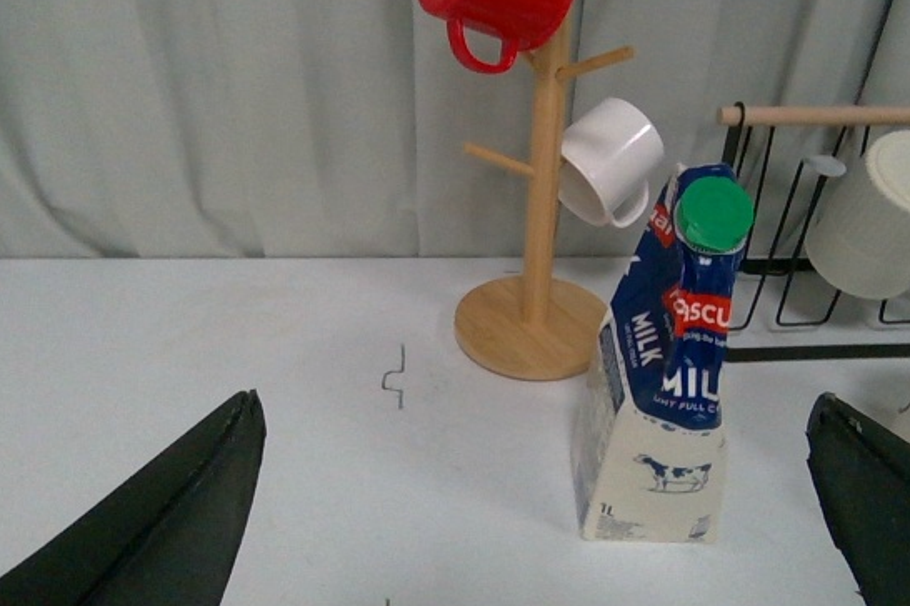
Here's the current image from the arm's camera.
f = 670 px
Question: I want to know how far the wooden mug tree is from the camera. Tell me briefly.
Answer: The depth is 51.3 centimetres.

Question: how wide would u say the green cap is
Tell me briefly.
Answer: 2.9 centimetres or so.

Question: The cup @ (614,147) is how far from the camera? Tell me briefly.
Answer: About 45.1 centimetres.

